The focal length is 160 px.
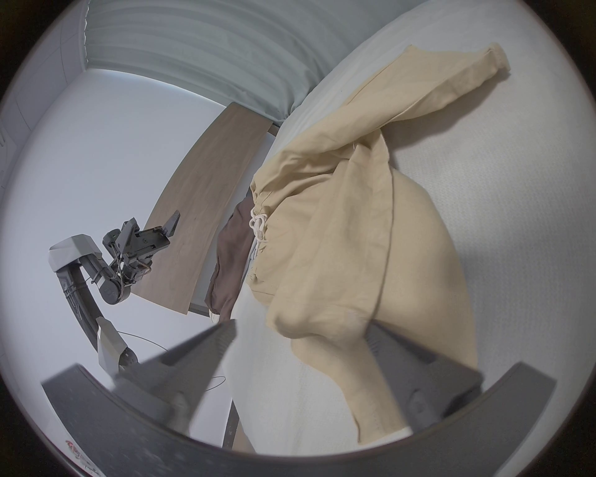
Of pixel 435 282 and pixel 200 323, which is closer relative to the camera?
pixel 435 282

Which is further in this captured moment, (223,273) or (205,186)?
(205,186)

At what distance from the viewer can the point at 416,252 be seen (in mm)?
84

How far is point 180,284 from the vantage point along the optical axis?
725 millimetres

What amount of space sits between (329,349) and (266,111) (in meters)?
1.49

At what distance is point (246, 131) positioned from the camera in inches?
40.77

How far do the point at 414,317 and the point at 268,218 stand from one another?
279 millimetres

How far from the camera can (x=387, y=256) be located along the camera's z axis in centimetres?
9.6

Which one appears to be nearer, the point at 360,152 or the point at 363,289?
the point at 363,289

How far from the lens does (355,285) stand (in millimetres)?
97

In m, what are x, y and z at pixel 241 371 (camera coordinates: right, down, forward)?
(-0.096, 0.223, 0.217)

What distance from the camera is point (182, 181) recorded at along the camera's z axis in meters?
0.80

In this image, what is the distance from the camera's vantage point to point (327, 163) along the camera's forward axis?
7.06 inches

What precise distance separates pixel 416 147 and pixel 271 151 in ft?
3.06

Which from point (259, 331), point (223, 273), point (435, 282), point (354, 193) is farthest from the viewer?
point (223, 273)

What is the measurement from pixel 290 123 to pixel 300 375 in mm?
1081

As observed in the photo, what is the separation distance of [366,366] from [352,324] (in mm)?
34

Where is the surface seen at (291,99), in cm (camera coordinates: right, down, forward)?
(-4.6, -101.9, 94.8)

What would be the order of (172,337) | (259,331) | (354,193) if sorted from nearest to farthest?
(354,193) < (259,331) < (172,337)

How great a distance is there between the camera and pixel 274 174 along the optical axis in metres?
0.22

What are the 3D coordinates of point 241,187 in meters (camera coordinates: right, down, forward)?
(-0.367, -0.336, 0.992)

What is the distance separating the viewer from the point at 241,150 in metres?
1.00

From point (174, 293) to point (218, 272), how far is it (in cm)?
48.6
